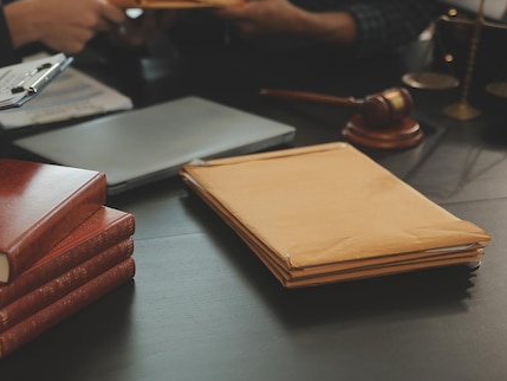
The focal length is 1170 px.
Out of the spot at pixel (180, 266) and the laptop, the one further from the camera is the laptop.
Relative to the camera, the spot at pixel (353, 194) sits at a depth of 123 cm.
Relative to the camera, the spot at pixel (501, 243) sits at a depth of 119 cm.
